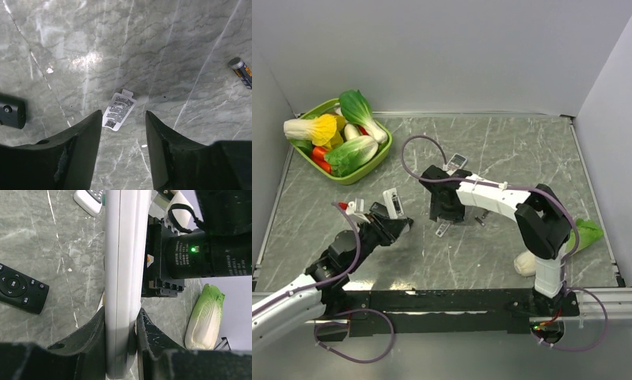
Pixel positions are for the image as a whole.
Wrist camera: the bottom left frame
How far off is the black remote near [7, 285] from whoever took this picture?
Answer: It's about 8.3 inches away.
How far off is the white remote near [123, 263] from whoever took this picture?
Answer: It's about 3.6 inches away.
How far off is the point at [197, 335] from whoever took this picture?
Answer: It's about 17.8 inches away.
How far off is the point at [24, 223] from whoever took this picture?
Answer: It's about 10.5 inches away.
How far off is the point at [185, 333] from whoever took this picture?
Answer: It's about 19.6 inches away.
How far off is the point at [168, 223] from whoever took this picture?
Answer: It's about 9.8 inches away.
